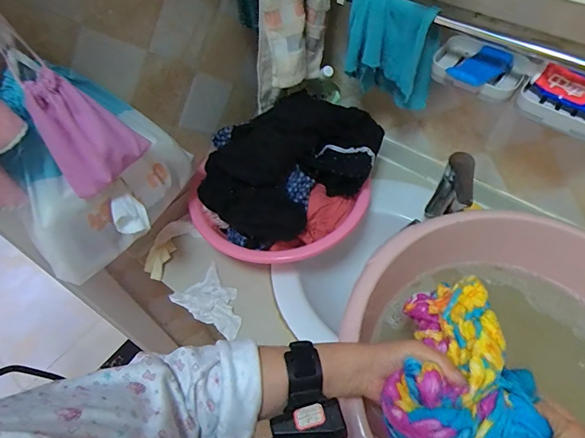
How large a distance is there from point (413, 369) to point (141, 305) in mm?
743

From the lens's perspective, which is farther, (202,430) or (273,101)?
(273,101)

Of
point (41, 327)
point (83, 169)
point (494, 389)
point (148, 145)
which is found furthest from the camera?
point (41, 327)

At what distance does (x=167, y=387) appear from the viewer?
0.346 meters

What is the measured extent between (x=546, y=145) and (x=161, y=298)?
2.877 ft

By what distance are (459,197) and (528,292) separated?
184 millimetres

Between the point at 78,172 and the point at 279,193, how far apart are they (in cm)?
30.6

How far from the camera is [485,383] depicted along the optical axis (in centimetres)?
36.0

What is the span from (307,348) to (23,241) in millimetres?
389

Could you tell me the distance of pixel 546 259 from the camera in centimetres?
62.2

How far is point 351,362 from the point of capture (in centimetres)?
40.7

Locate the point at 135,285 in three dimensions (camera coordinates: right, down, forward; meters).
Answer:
(-0.354, 0.149, 0.875)

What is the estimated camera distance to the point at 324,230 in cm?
70.0

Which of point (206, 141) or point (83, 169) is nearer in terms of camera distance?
point (83, 169)

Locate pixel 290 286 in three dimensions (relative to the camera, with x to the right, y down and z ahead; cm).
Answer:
(-0.4, 12.8, 73.7)

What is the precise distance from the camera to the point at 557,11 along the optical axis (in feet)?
1.947

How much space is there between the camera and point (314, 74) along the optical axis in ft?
2.293

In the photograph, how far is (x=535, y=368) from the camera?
56.6 cm

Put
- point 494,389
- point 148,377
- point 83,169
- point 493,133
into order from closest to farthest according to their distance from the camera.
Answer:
point 148,377 < point 494,389 < point 83,169 < point 493,133

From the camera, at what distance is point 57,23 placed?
43.8 cm

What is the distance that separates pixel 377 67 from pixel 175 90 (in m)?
0.339

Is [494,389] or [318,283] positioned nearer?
[494,389]

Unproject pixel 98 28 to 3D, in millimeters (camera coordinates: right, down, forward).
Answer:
(-261, -257, 524)
